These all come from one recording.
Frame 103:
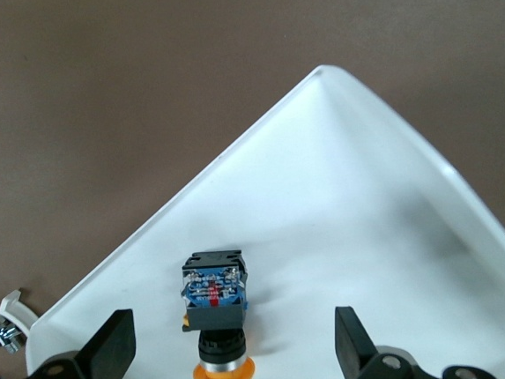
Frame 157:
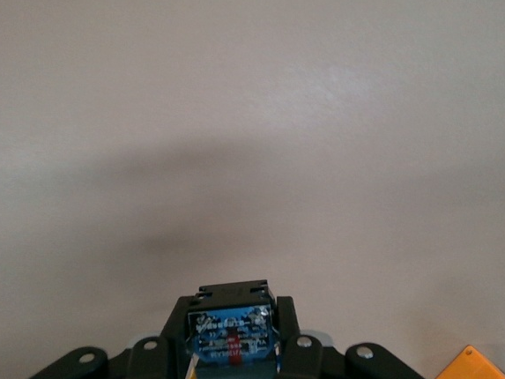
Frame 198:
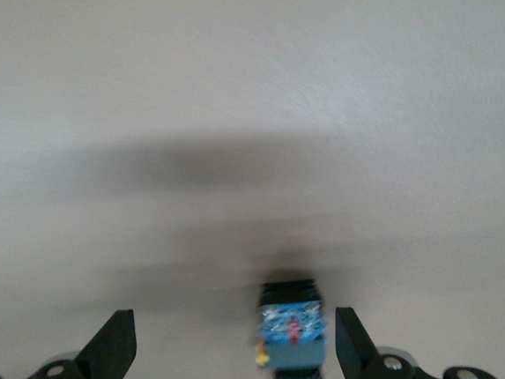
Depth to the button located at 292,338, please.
About 18.4 centimeters.
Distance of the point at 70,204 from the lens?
It's about 20.8 centimeters away.
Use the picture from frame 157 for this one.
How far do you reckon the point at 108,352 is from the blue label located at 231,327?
About 30.8 centimeters.
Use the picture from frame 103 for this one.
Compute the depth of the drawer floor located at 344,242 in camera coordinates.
I'd estimate 22.6 centimeters.
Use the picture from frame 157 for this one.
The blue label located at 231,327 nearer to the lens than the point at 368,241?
Yes.
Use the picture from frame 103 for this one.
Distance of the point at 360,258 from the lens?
Approximately 22.9 centimeters.
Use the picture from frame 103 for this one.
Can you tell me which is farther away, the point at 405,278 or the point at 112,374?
I think the point at 405,278.
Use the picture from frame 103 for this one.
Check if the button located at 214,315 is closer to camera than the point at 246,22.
Yes.
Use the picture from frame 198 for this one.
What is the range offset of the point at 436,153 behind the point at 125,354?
The gap is 5.2 centimeters.
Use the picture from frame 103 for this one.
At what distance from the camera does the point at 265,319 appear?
Its depth is about 24.2 centimeters.
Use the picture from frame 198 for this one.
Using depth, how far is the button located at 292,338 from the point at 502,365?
Close to 14.0 centimeters.
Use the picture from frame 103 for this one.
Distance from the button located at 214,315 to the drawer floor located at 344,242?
Best guess: 9.6 centimeters.
